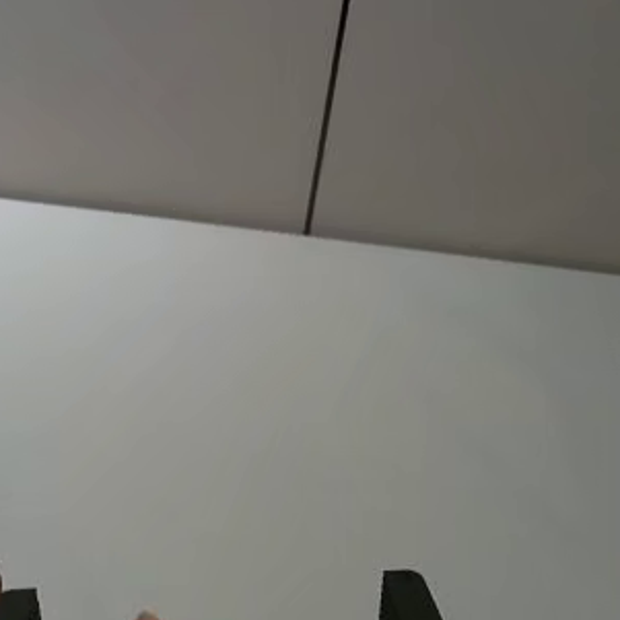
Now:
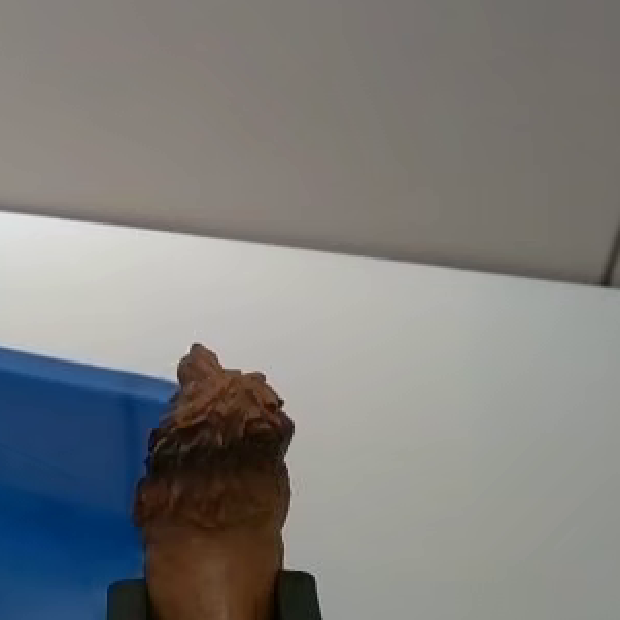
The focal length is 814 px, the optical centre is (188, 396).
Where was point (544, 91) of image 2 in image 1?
[228, 47]
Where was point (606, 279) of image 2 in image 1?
[307, 226]
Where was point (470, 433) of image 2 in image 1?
[145, 361]
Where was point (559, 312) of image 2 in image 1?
[254, 256]
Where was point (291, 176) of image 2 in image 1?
[6, 128]
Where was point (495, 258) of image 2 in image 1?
[205, 210]
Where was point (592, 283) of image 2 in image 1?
[293, 232]
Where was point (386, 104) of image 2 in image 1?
[86, 56]
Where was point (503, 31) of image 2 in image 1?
out of view
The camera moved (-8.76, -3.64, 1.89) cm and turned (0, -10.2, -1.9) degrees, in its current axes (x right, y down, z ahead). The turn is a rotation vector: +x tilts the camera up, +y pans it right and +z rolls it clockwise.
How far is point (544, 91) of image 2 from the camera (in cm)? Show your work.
Same point in image 1: (228, 47)
Lens distortion: small
With the camera's turn undone = (228, 47) rotated by (0, 10.2, 1.9) degrees = (388, 42)
Parallax in x = 388 - 544 = -156 px
Pixels from centre = 388 - 188 = 200 px
Depth = (focal length * move right - pixels from centre * move ahead) / parallax = (814 * (-8.76) - 200 * 1.89) / (-156) = (-7130.64 - 378) / (-156) = -7508.64 / (-156) = 48.1 cm
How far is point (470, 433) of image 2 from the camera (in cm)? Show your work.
Same point in image 1: (145, 361)
Lens distortion: small
With the camera's turn undone = (145, 361) rotated by (0, 10.2, 1.9) degrees = (292, 362)
Parallax in x = 292 - 470 = -178 px
Pixels from centre = 292 - 188 = 104 px
Depth = (focal length * move right - pixels from centre * move ahead) / parallax = (814 * (-8.76) - 104 * 1.89) / (-178) = (-7130.64 - 196.56) / (-178) = -7327.2 / (-178) = 41.2 cm
